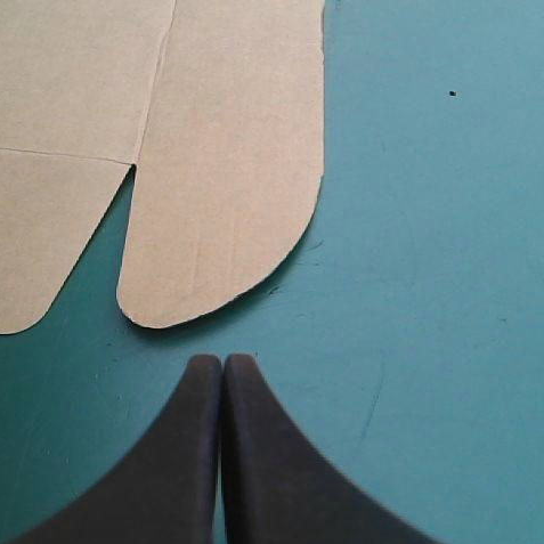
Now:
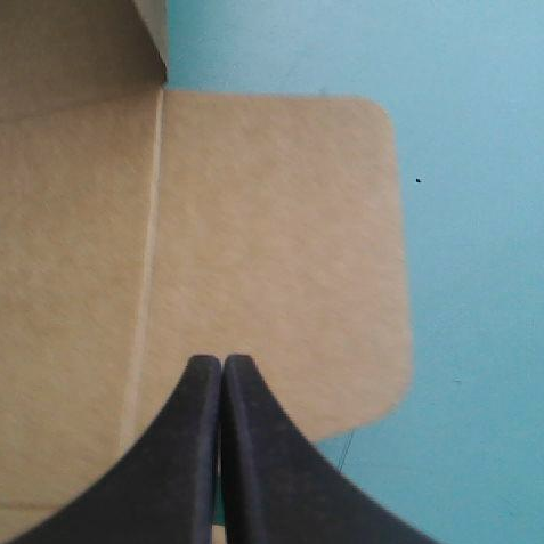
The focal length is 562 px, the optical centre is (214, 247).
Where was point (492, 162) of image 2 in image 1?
[539, 66]
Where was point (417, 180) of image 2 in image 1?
[451, 93]
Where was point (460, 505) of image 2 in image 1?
[511, 463]
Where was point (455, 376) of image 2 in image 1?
[502, 315]
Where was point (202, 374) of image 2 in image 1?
on the gripper
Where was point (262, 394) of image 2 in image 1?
on the gripper
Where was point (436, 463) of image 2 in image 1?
[481, 415]
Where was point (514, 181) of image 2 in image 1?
out of view
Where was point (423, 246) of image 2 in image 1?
[461, 167]
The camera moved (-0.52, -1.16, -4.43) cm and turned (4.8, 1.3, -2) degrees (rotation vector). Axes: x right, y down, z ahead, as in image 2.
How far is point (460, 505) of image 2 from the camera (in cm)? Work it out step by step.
Match in image 1: (511, 463)
Lens distortion: small
Corrected for the turn = (511, 463) rotated by (-4.8, -1.3, 2) degrees = (497, 526)
Shift in x = 497 − 460 = 37 px
Pixels from centre = 497 − 214 = 283 px
Depth = (focal length × move right − pixels from centre × move ahead) / shift = (562 × (-0.52) − 283 × (-4.43)) / 37 = (-292.24 − (-1253.69)) / 37 = 961.45 / 37 = 26.0 cm
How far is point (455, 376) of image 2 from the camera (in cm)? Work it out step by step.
Match in image 1: (502, 315)
Lens distortion: small
Corrected for the turn = (502, 315) rotated by (-4.8, -1.3, 2) degrees = (487, 372)
Shift in x = 487 − 455 = 32 px
Pixels from centre = 487 − 214 = 273 px
Depth = (focal length × move right − pixels from centre × move ahead) / shift = (562 × (-0.52) − 273 × (-4.43)) / 32 = (-292.24 − (-1209.39)) / 32 = 917.15 / 32 = 28.7 cm
